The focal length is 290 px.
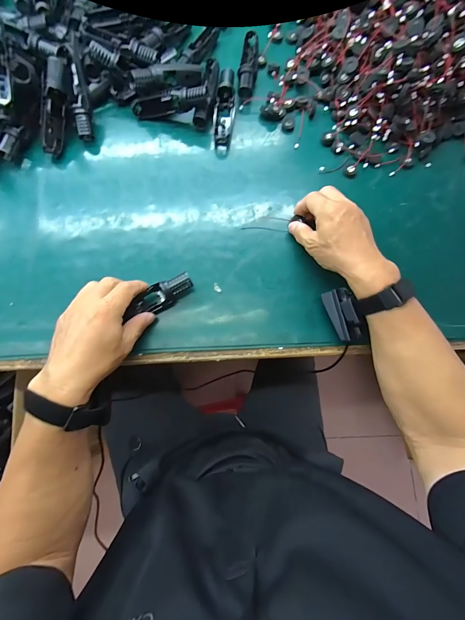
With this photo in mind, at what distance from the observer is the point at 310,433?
0.556m

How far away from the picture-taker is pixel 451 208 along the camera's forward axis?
43.3 cm

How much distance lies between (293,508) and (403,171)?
0.489 meters

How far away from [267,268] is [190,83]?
1.058 feet

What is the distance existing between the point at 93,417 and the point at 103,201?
30.4 cm

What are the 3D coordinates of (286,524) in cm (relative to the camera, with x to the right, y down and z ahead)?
(4.7, 19.1, 25.3)

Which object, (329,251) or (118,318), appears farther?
(329,251)

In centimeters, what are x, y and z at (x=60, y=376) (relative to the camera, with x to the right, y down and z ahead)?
(-16.9, 6.6, 28.1)

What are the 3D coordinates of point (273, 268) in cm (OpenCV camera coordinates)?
(6.0, -5.9, 41.3)

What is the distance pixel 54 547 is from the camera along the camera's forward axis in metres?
0.291

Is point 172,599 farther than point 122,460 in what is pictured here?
No

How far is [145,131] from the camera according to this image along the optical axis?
478 millimetres

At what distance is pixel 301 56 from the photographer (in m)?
0.475

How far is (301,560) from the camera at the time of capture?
0.707ft

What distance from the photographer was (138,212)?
42.4 centimetres

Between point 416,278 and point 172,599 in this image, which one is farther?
point 416,278

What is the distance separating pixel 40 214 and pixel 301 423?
582 mm

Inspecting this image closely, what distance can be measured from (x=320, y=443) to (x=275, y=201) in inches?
17.88

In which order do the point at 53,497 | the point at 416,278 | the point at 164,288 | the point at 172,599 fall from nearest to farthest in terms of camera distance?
the point at 172,599 → the point at 53,497 → the point at 164,288 → the point at 416,278

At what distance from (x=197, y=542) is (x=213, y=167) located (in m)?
0.471

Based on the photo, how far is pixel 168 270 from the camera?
1.351ft

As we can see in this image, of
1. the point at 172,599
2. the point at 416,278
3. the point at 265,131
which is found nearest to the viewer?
the point at 172,599

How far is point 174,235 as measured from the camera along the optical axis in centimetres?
41.8
